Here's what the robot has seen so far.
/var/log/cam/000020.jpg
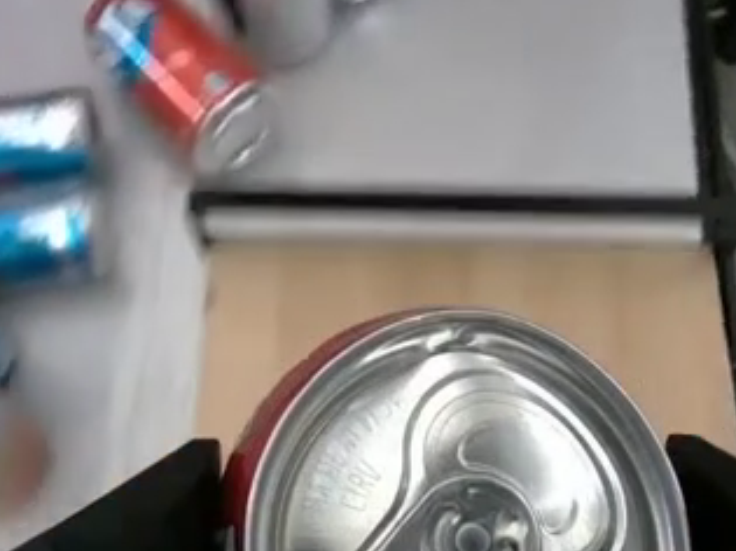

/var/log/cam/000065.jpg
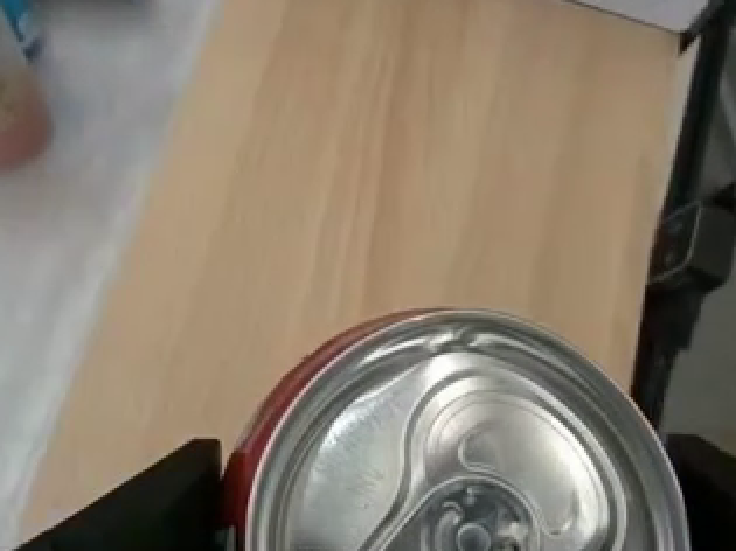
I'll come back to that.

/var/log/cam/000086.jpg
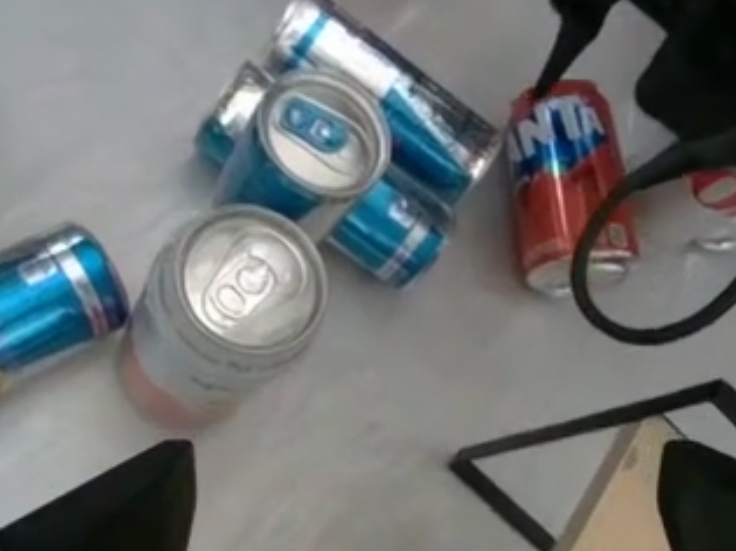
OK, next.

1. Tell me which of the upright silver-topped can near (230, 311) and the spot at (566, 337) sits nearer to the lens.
The upright silver-topped can near (230, 311)
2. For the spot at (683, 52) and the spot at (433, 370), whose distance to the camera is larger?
The spot at (433, 370)
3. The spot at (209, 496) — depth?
~35.2 cm
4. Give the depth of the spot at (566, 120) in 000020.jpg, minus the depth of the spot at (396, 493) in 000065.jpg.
42.0 cm
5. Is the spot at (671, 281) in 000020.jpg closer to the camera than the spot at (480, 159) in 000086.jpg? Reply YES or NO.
YES
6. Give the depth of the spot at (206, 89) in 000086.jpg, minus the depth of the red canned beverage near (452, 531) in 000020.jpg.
34.5 cm
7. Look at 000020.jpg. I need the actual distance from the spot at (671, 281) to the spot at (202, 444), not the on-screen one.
~23.3 cm
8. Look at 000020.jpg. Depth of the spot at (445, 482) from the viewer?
~8.4 cm
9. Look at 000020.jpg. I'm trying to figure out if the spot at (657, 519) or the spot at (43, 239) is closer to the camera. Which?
The spot at (657, 519)
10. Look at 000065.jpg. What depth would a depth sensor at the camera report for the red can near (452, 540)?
~8.4 cm
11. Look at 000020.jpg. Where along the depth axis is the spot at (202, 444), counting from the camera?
~10.3 cm
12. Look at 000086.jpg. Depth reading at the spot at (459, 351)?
~43.7 cm
